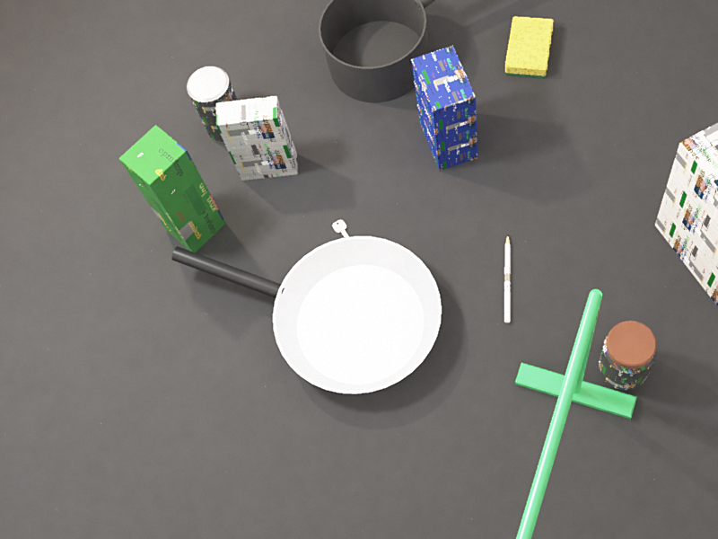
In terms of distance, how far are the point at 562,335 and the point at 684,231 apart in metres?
0.22

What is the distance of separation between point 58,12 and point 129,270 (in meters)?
0.55

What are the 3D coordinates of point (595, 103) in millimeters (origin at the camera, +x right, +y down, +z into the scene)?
(370, -259, 1552)

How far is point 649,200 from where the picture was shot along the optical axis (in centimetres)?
147.0

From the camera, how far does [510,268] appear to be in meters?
1.45

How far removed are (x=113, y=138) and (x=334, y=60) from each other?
0.40 meters

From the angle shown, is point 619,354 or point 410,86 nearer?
point 619,354

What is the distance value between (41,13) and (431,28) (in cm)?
70.3

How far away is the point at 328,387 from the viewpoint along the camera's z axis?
1.36m

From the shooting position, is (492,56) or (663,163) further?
(492,56)

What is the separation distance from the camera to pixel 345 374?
1.41m

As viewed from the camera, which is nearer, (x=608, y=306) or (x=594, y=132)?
(x=608, y=306)

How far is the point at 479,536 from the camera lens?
1297 mm

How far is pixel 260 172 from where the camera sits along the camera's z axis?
5.108 ft

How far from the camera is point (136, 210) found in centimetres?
157.8

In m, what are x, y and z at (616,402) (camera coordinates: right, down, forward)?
(0.346, 0.178, 1.337)

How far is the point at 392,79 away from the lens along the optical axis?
1.55 meters
